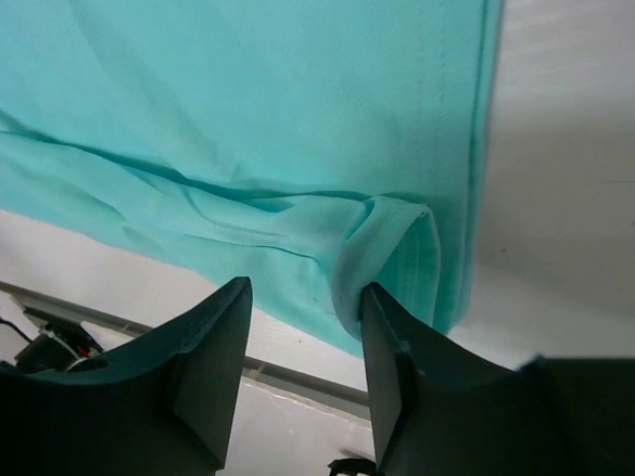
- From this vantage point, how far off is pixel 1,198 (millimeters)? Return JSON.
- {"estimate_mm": 379}
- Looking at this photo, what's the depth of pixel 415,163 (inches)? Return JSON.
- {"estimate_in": 5.9}
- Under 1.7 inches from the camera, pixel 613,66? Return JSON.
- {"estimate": false}
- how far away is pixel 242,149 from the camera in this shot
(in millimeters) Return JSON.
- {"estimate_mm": 187}
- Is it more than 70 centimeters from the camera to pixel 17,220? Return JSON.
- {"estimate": false}
